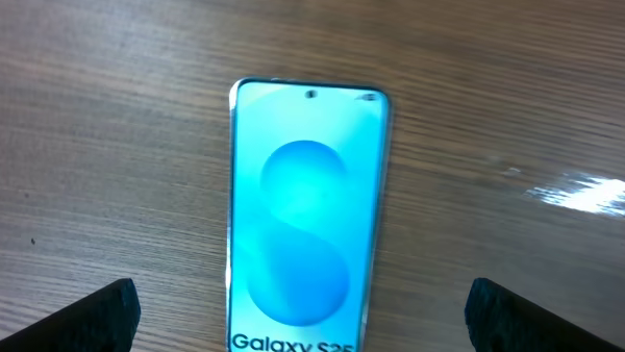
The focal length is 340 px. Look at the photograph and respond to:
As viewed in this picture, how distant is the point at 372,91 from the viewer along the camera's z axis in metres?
0.16

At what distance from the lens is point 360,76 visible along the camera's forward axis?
0.16 metres

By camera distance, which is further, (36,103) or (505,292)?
(36,103)

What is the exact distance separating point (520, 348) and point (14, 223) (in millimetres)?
229

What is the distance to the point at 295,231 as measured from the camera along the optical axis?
165 mm

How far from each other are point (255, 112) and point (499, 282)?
0.500ft

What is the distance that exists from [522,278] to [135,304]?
0.595ft

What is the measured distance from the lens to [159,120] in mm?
164

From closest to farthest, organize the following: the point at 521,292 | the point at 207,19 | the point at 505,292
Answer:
the point at 505,292
the point at 207,19
the point at 521,292

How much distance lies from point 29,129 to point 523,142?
24.4cm

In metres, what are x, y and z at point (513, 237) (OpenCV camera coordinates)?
(0.102, 0.032, 0.173)

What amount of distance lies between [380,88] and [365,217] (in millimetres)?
62

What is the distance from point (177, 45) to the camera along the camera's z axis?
0.16m

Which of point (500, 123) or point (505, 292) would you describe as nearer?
point (505, 292)

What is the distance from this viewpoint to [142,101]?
0.16 meters

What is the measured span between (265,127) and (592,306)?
19.5cm

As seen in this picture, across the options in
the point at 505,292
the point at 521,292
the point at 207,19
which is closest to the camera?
the point at 505,292

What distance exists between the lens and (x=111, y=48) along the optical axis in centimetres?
15.8

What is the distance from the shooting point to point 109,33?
0.16 metres

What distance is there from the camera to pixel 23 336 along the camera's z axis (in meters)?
0.06

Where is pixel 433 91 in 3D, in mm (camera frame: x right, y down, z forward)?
(57, -40, 160)

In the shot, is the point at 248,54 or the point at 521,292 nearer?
the point at 248,54

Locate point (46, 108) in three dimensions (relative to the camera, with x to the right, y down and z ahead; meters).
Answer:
(-0.132, -0.033, 0.163)
